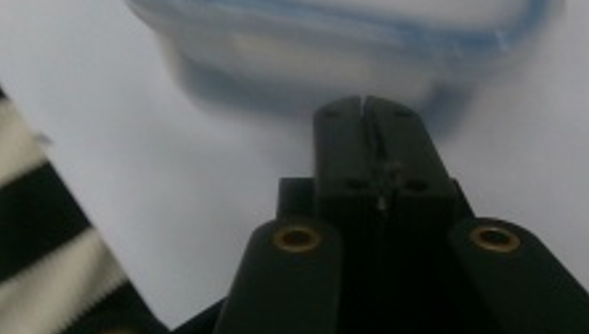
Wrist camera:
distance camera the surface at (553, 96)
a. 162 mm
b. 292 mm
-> a
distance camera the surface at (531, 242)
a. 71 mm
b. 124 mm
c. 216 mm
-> a
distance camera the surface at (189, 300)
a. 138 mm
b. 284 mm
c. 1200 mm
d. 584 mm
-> a
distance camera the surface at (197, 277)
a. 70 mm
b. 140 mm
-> b
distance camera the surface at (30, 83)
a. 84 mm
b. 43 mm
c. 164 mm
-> c
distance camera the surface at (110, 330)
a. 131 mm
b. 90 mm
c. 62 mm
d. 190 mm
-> c
